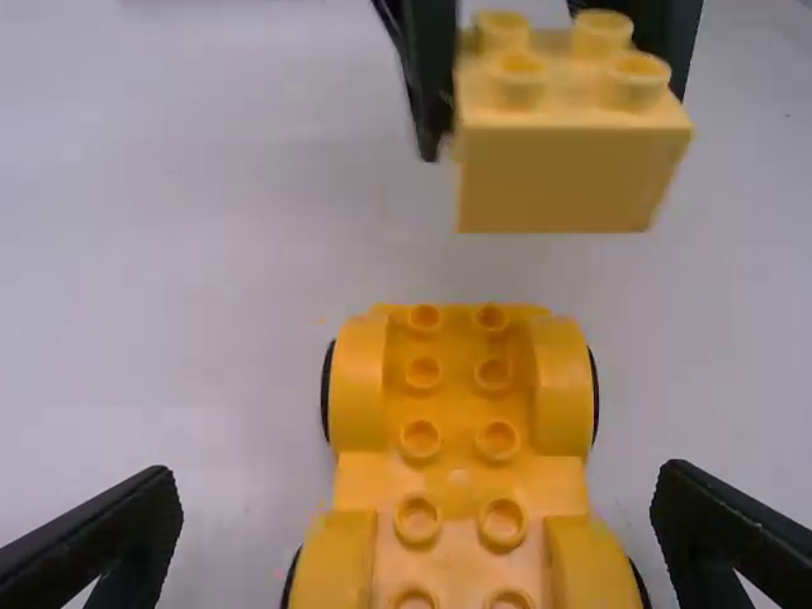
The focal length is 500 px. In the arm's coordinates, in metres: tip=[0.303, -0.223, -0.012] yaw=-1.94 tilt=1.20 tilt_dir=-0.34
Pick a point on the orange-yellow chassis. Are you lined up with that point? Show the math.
Orange-yellow chassis: pixel (459, 438)
Where the gripper would land, going straight down: (421, 497)
Gap right in the image ~ 0.009 m
Gap up in the image ~ 0.013 m
Image right, in the arm's axes = (cos(yaw), sin(yaw)) = (cos(-1.94), sin(-1.94)) = (-0.361, -0.933)
Image up, in the arm's axes = (-sin(yaw), cos(yaw)) = (0.933, -0.361)
Move = gap right * image right + gap up * image up = 0.009 * (-0.361, -0.933) + 0.013 * (0.933, -0.361) = (0.009, -0.013) m
Goal = tip + move = (0.303, -0.223) + (0.009, -0.013) = (0.312, -0.236) m
Length of the move = sqrt(0.009**2 + (-0.013)**2) = 0.016 m
Lined up (within 0.02 m)? 0.016 < 0.02, so yes
